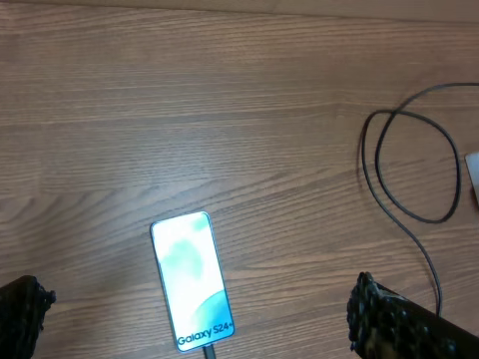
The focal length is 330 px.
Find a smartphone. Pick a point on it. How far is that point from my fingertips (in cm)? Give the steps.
Where the fingertips would meet: pixel (197, 295), depth ≈ 9.5 cm
Smartphone: pixel (202, 320), depth ≈ 39.4 cm
Forward = object depth - fingertip depth = 39.4 - 9.5 = 29.9 cm
Right of the fingertips ≈ 0.2 cm
Down from the fingertips ≈ 13.7 cm
Total distance = √(forward² + right² + down²) = √(29.9² + 0.2² + 13.7²) = 32.9 cm
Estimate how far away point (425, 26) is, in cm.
59.2
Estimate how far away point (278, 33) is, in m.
0.506
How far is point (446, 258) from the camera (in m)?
0.515
